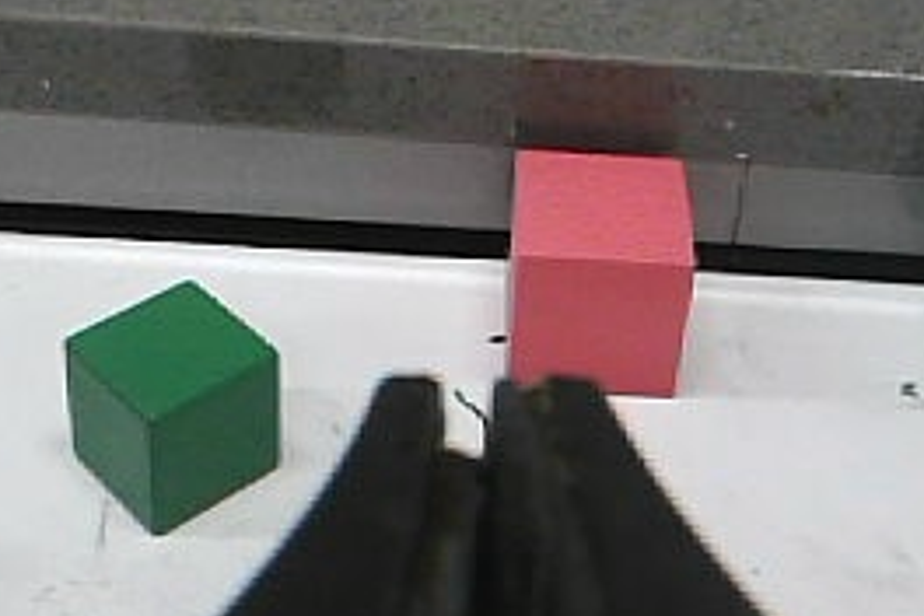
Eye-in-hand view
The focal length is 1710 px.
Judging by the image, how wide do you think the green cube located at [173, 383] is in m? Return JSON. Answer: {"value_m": 0.073}
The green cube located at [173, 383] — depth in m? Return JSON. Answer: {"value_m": 0.514}
